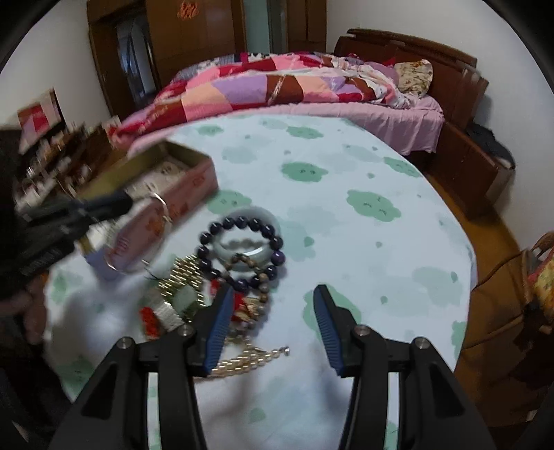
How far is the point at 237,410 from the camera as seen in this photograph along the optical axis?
0.116 metres

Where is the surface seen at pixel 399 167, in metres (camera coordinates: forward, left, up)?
(0.274, -0.200, 0.107)

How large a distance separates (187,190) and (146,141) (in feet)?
2.504

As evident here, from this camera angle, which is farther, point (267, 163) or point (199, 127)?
point (199, 127)

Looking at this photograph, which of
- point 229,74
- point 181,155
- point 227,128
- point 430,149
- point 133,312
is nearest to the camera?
point 133,312

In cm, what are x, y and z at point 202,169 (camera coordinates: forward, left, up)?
(23.6, 8.1, 8.0)

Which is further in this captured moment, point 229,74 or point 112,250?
point 229,74

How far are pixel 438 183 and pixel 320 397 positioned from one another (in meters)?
1.598

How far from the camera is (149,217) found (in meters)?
0.202

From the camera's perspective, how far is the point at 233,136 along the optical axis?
35.5 centimetres

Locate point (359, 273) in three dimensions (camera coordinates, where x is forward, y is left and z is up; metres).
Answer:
(0.183, -0.083, -0.034)

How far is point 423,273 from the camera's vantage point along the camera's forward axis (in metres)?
0.170

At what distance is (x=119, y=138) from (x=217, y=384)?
1064 millimetres

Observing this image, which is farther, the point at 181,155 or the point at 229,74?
the point at 229,74

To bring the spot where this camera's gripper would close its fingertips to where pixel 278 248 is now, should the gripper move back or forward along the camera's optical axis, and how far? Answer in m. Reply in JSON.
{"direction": "forward", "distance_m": 0.059}

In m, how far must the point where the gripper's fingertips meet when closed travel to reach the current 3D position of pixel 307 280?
0.064

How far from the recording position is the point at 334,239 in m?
0.210

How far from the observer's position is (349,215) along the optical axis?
22.7 cm

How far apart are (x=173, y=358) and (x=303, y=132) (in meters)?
0.379

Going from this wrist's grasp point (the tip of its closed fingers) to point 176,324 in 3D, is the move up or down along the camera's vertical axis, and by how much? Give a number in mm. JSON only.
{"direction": "down", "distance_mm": 30}

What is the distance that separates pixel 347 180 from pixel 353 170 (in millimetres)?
28

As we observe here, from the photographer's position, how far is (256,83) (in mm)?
780

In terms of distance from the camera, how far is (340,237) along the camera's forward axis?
0.210 metres

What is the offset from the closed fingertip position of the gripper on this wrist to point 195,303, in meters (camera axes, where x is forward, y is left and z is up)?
(0.024, 0.060, -0.016)

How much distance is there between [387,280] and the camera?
0.174 meters

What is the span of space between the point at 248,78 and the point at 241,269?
977mm

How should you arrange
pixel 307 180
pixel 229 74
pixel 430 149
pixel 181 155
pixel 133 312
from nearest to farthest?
pixel 133 312, pixel 307 180, pixel 181 155, pixel 229 74, pixel 430 149
